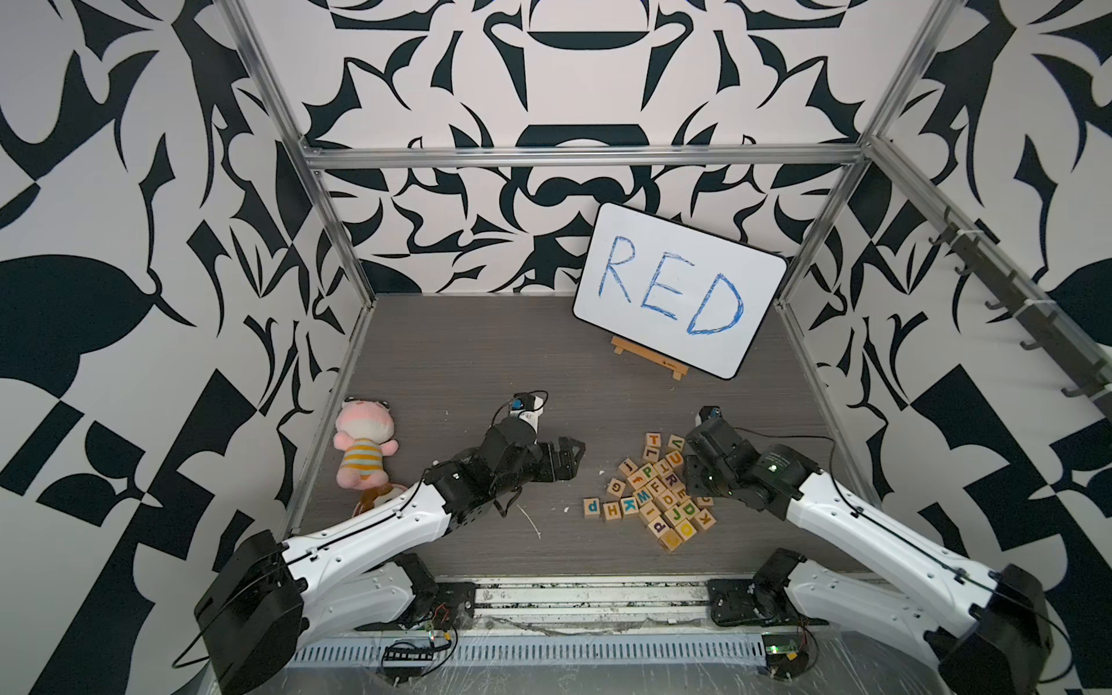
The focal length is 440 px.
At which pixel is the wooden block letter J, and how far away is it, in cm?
(676, 515), 83.1 cm
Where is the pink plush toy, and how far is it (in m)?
(366, 428), 0.893 m
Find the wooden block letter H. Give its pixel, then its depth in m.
(611, 509), 0.834 m
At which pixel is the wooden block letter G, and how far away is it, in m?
(615, 489), 0.859 m
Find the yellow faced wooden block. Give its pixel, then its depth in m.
(669, 540), 0.803 m
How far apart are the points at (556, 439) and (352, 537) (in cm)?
52.5
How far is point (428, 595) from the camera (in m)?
0.663
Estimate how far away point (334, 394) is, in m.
1.088
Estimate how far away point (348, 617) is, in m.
0.539
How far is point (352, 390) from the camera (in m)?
1.044
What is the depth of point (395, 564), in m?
0.651
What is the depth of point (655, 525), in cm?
81.8
